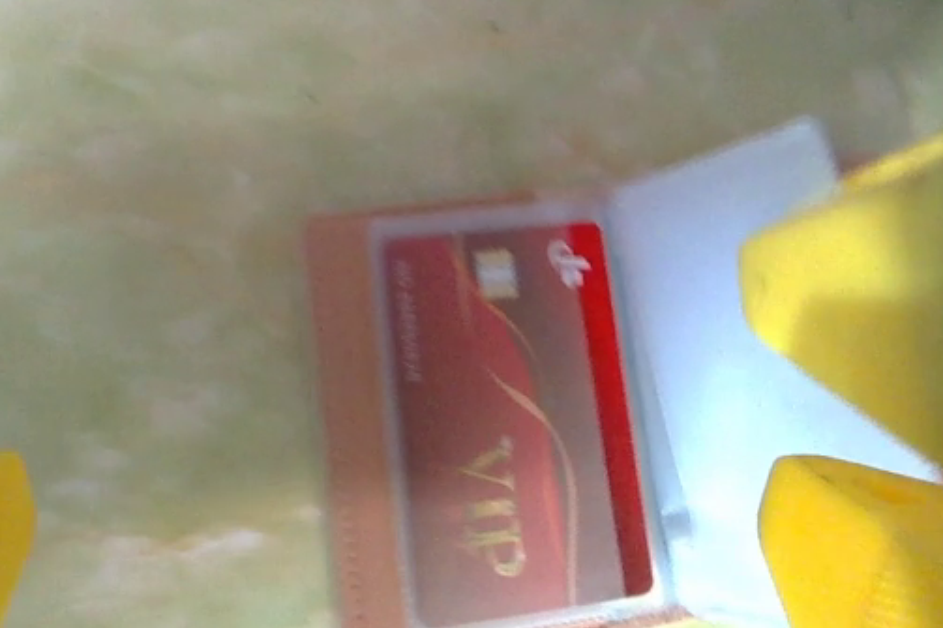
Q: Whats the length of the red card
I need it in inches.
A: 3.5 inches
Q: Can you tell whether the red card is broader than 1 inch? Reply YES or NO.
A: YES
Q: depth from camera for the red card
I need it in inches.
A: 6.7 inches
